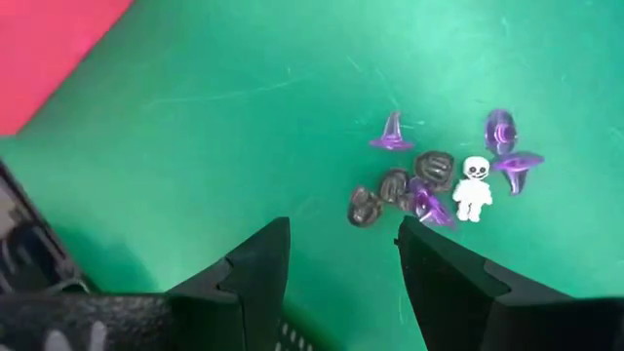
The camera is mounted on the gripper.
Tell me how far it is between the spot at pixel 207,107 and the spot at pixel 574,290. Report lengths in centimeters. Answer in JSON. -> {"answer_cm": 23.8}
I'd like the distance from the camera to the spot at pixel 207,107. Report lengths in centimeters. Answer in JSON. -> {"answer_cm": 20.5}
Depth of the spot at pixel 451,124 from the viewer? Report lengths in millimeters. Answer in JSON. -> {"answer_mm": 172}
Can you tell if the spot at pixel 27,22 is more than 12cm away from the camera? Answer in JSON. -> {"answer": true}
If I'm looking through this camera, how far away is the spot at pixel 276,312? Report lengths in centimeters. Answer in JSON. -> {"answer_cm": 8.6}
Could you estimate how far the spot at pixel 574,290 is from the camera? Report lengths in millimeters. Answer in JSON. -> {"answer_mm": 170}
